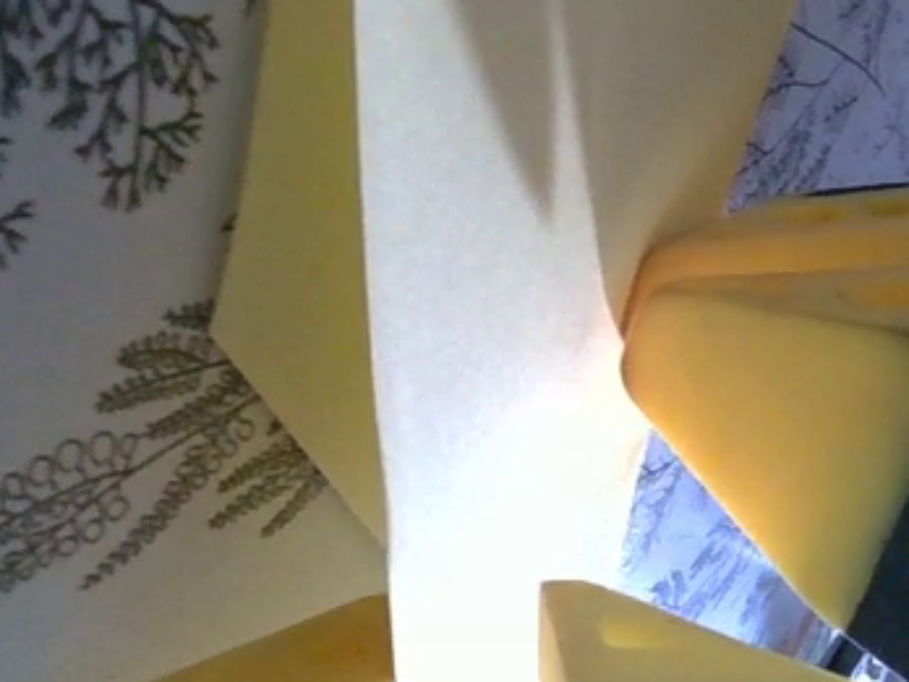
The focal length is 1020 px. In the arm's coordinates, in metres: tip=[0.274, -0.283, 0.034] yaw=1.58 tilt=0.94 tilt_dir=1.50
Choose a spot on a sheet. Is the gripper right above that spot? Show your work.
Sheet: at (534, 27)
Where the gripper would land: (337, 552)
Error right in the image: about 0.030 m
Error up in the image: about 0.047 m
Image right, in the arm's axes = (cos(yaw), sin(yaw)) = (cos(1.58), sin(1.58)) = (-0.009, 1.000)
Image up, in the arm's axes = (-sin(yaw), cos(yaw)) = (-1.000, -0.009)
Move = error right * image right + error up * image up = 0.030 * (-0.009, 1.000) + 0.047 * (-1.000, -0.009) = (-0.047, 0.030) m
Target = tip + move = (0.274, -0.283) + (-0.047, 0.030) = (0.227, -0.253) m
Length of the move = sqrt((-0.047)^2 + 0.030^2) = 0.056 m
Lined up (within 0.02 m)? 0.056 >= 0.02, so no
